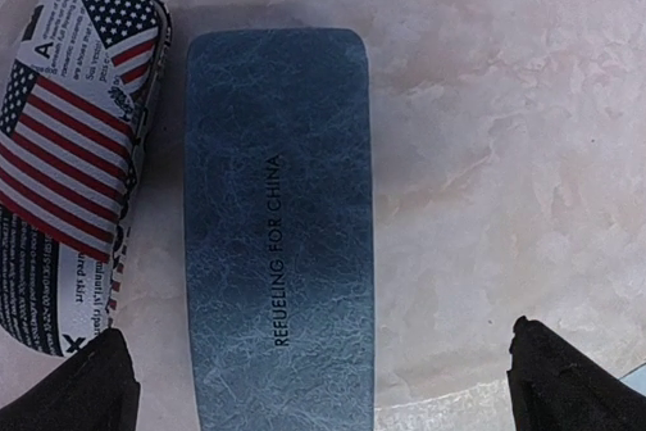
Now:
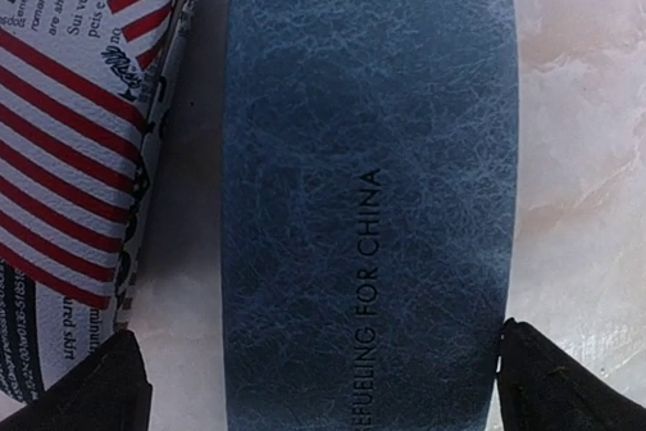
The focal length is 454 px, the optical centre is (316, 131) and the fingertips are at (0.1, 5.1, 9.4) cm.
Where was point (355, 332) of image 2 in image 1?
[270, 263]
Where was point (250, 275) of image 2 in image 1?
[202, 226]
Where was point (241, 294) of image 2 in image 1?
[196, 239]
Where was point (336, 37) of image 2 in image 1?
[250, 78]
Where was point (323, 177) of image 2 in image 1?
[244, 162]
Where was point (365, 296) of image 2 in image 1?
[275, 238]
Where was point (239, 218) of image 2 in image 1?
[194, 190]
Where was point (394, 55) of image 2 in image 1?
[285, 86]
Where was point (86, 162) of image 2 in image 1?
[98, 160]
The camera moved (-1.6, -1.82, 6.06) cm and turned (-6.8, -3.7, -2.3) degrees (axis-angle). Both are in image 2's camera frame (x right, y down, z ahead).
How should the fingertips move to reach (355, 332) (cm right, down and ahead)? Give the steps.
Same point in image 1: (270, 263)
Lens distortion: significant, but it mostly cancels in the depth
Without the rotation = (270, 263) rotated by (6.8, 3.7, 2.3) degrees = (296, 204)
Shift in y = 204 − 332 = -128 px
Pixels from centre = 204 − 131 = 73 px
Depth = (focal length × move down − pixels from centre × move ahead) / shift = (454 × (-1.82) − 73 × 6.06) / (-128) = (-826.28 − 442.38) / (-128) = -1268.66 / (-128) = 9.9 cm
Right of the camera ≈ 0.9 cm
Down from the camera ≈ 4.7 cm
From the fingertips = (right, down, depth) − fingertips = (0.9, 4.7, 9.9) − (0.1, 5.1, 9.4) = (0.8, -0.4, 0.5) cm
Between the fingers? maybe
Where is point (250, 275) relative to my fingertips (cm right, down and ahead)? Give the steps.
Same point in image 1: (202, 226)
Lens distortion: small
Without the rotation = (202, 226) rotated by (6.8, 3.7, 2.3) degrees = (232, 166)
Shift in y = 166 − 275 = -109 px
Pixels from centre = 166 − 131 = 35 px
Depth = (focal length × move down − pixels from centre × move ahead) / shift = (454 × (-1.82) − 35 × 6.06) / (-109) = (-826.28 − 212.1) / (-109) = -1038.38 / (-109) = 9.5 cm
Right of the camera = (x − centre x) × depth / focal length = (250 − 316) × 9.5 / 454 = -1.4 cm
Down from the camera = (y − centre y) × depth / focal length = (275 − 131) × 9.5 / 454 = 3.0 cm
From the fingertips = (right, down, depth) − fingertips = (-1.4, 3.0, 9.5) − (0.1, 5.1, 9.4) = (-1.5, -2.1, 0.1) cm
Between the fingers? maybe
